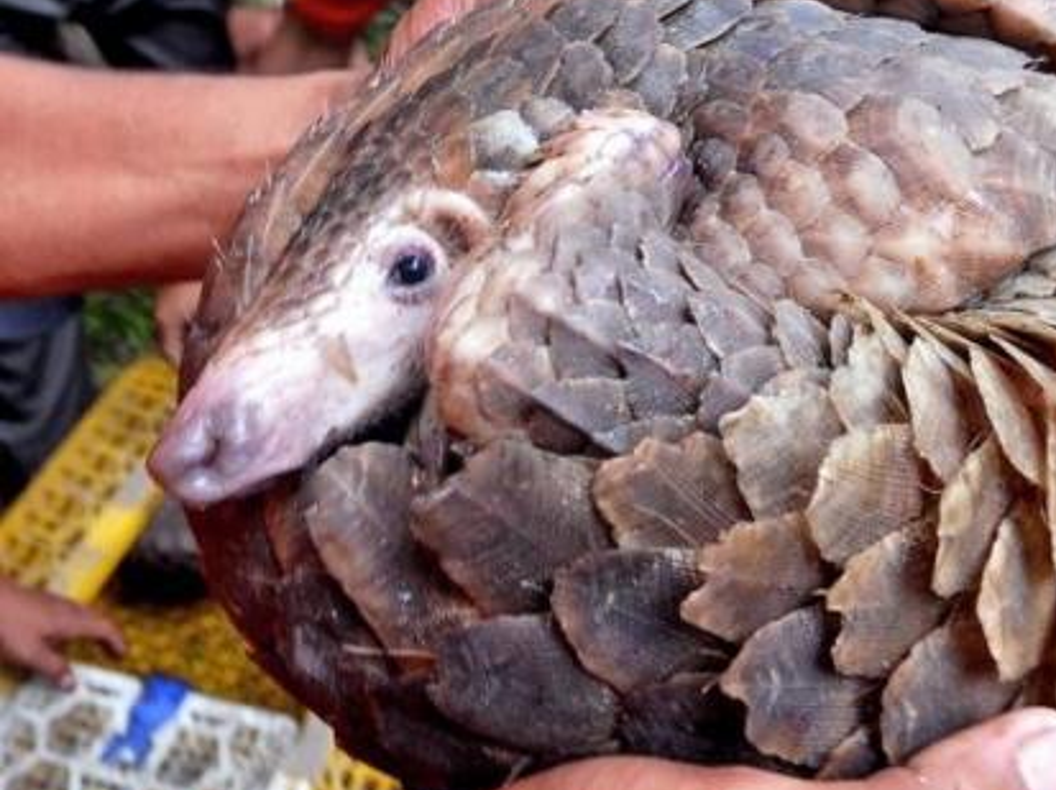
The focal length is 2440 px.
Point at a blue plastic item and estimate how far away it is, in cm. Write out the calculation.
Pixel: (147, 719)
Edges: (116, 763), (175, 678)
Size in the image = √((175 − 116)² + (763 − 678)²) = 103 px
Actual size ≈ 6.0 cm
Depth = focal length × actual size ÷ size in the image = 2440 × 6.0 ÷ 103 = 142.1 cm
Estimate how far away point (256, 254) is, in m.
0.904
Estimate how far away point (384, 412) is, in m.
0.863
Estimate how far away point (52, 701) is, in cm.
143.5
